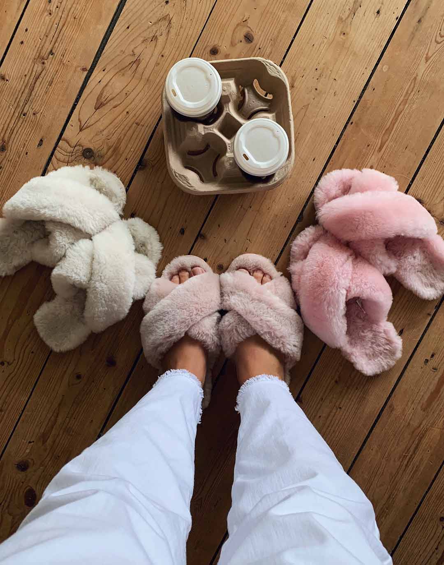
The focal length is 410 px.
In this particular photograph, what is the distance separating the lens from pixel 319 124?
2.55ft

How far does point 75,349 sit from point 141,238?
245 mm

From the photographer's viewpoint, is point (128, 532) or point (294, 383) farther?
point (294, 383)

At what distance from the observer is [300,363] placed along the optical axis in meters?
0.78

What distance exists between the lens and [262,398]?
25.1 inches

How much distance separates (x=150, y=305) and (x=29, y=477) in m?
0.40

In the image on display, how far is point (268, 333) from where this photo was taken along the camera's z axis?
2.37ft

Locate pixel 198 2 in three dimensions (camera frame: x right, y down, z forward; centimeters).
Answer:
(-4, -53, 76)

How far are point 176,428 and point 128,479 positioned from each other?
0.40 ft

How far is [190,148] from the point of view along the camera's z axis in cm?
73

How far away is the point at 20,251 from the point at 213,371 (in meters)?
0.42

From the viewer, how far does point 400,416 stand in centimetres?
78

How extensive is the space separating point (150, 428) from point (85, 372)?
0.92ft

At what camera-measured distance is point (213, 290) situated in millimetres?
737

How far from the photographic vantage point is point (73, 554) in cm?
35

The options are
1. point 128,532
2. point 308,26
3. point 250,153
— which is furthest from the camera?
point 308,26

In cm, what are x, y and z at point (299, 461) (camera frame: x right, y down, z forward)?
(10, 22, 50)

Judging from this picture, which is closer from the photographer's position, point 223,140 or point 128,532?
point 128,532

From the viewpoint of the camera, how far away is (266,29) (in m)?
0.77

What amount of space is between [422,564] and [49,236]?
0.93 metres

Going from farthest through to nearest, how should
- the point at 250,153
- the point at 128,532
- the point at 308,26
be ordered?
the point at 308,26 > the point at 250,153 > the point at 128,532

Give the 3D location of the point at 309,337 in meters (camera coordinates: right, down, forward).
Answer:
(0.17, 0.11, 0.78)

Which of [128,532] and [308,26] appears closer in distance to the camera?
[128,532]
